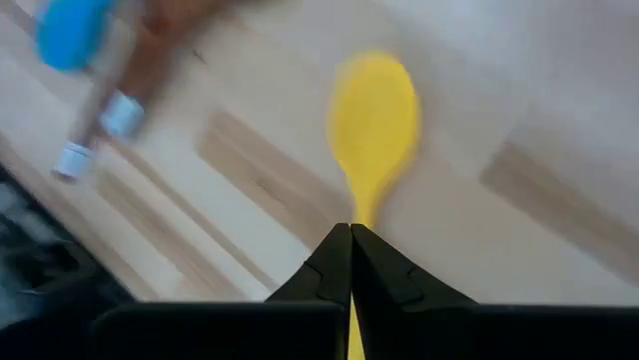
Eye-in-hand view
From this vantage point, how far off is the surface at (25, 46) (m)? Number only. 0.276
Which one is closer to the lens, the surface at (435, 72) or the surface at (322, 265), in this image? surface at (322, 265)
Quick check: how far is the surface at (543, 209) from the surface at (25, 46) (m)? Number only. 0.399
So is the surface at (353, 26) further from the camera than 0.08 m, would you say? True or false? True
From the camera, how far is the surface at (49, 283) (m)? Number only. 0.242
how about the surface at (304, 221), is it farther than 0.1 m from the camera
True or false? True
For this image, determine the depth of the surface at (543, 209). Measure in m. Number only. 0.151
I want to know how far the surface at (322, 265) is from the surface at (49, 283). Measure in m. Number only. 0.272
